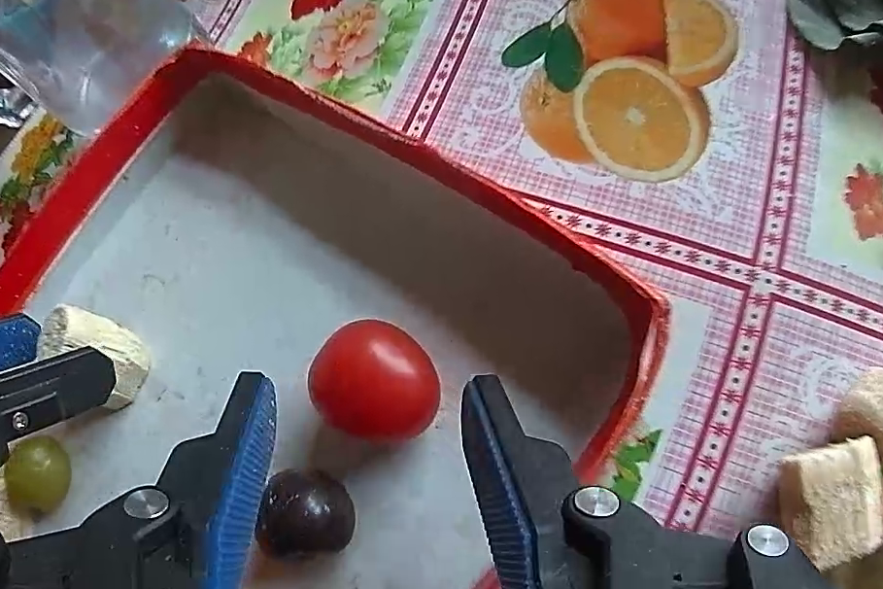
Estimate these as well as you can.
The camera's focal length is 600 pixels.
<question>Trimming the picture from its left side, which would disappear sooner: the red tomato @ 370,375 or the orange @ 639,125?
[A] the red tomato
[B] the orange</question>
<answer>A</answer>
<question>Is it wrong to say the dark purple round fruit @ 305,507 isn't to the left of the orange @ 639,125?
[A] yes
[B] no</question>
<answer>A</answer>
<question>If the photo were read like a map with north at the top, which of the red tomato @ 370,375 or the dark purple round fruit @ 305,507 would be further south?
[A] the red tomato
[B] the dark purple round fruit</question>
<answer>B</answer>
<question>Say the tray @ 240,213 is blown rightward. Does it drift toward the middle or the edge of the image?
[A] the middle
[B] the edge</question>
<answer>A</answer>
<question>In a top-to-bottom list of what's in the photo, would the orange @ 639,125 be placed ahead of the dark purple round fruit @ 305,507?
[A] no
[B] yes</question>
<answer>B</answer>
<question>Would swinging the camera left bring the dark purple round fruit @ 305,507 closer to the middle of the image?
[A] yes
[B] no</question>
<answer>A</answer>
